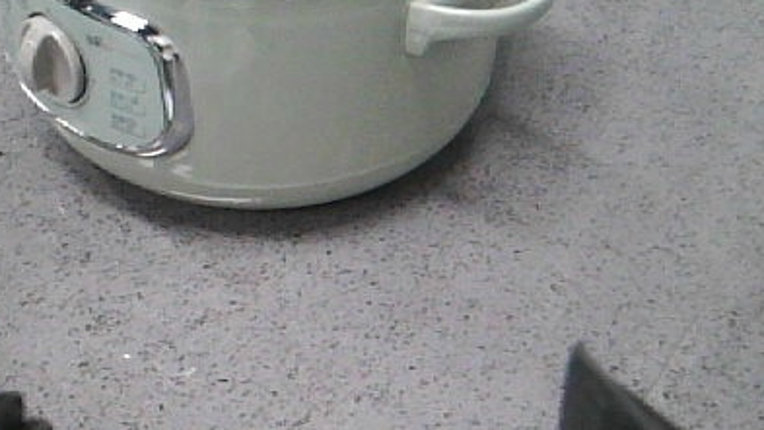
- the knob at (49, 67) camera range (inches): 16
